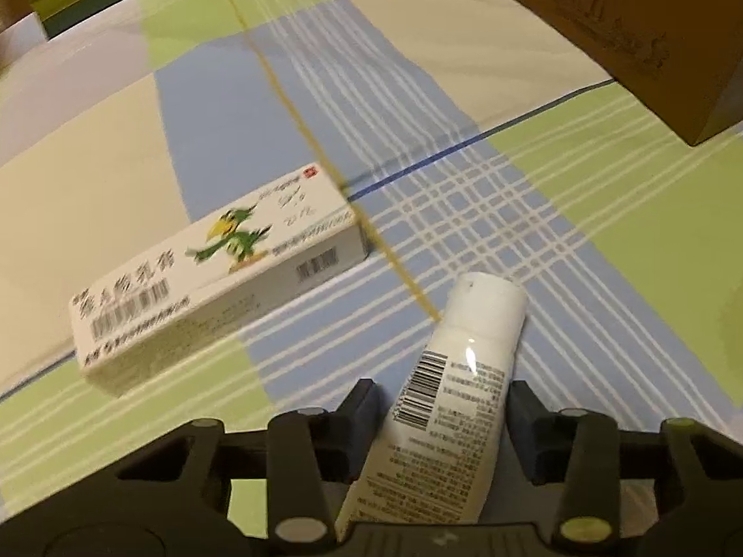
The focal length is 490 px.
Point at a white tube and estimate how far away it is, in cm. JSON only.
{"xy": [433, 452], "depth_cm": 13.4}
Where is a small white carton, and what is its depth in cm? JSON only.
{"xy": [292, 235], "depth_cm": 17.5}
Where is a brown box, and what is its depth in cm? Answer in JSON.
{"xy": [716, 11], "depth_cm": 18.1}
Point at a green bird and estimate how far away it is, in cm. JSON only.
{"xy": [237, 240], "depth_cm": 17.3}
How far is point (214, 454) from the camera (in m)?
0.080
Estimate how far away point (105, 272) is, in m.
0.188
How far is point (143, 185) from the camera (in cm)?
21.3
